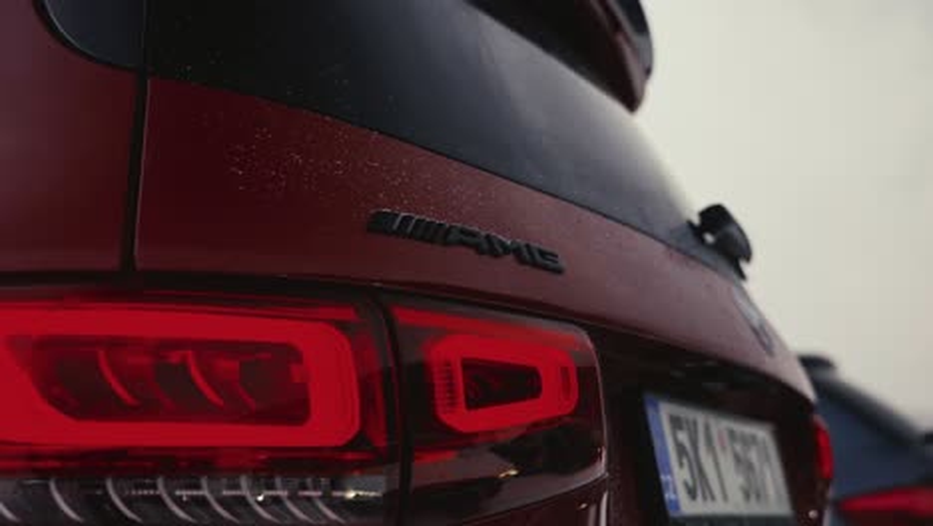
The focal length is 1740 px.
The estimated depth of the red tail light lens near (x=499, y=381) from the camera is 4.2 feet.
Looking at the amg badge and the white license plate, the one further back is the white license plate.
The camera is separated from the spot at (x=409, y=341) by 4.0 feet.
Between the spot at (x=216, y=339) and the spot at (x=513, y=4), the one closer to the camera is the spot at (x=216, y=339).
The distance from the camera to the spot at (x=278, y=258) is 4.0 feet.
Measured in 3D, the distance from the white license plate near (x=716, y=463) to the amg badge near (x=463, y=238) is 1.7 feet.
